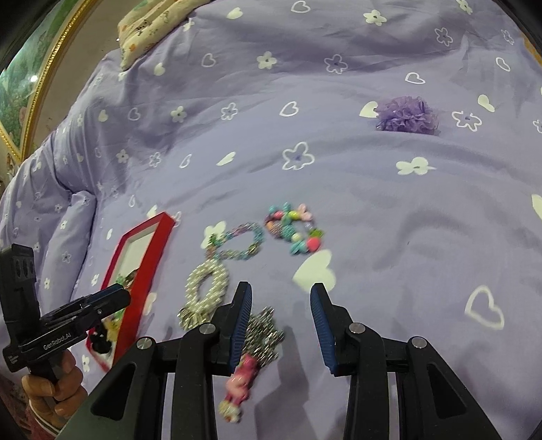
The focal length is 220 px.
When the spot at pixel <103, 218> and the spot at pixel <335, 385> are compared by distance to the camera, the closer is the spot at pixel <335, 385>.
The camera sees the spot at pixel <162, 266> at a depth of two hundred ninety-three millimetres.
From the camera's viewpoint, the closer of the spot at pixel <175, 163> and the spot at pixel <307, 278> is the spot at pixel <307, 278>.
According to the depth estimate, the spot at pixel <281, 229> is two hundred nine millimetres from the camera.
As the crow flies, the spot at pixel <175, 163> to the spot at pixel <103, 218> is four hundred thirty-seven millimetres.
